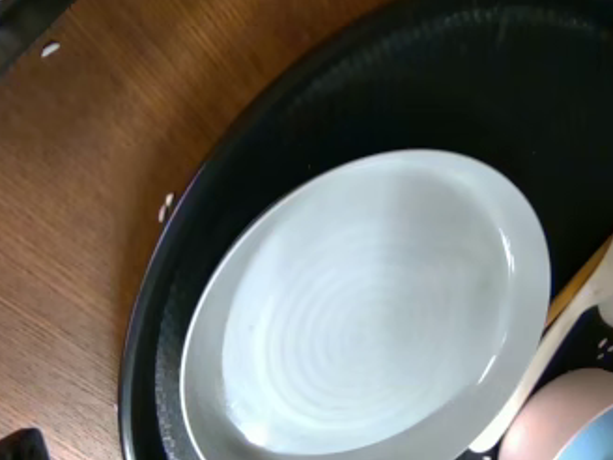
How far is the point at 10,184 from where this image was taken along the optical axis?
218 mm

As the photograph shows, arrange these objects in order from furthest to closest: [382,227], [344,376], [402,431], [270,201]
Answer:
1. [402,431]
2. [344,376]
3. [382,227]
4. [270,201]

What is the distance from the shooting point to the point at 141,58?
0.22 meters

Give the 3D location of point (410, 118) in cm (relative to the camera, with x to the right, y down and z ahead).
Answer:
(4.5, -4.7, 25.8)

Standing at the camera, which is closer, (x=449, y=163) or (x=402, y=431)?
(x=449, y=163)

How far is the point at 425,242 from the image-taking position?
28.1cm

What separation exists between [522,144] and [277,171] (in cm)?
12.4

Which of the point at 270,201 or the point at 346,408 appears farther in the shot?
the point at 346,408

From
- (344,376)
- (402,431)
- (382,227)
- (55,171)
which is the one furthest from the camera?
(402,431)

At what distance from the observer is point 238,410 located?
0.911ft

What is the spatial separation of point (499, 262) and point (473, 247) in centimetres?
1.8

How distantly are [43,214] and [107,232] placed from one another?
0.89 inches

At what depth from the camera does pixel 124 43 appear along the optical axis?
21.4 cm

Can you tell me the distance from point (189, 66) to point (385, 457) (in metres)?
0.22

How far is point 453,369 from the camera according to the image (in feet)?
1.04

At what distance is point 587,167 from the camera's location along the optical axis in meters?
0.30

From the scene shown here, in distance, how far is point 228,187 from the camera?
8.98 inches

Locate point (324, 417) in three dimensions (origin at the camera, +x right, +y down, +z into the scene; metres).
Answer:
(0.009, 0.093, 0.299)

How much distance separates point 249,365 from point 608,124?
21.4 centimetres

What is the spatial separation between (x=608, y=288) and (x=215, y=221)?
8.95 inches

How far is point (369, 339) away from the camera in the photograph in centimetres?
29.1

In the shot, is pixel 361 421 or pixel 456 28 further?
pixel 361 421

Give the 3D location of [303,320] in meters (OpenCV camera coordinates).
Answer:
(-0.001, 0.041, 0.274)
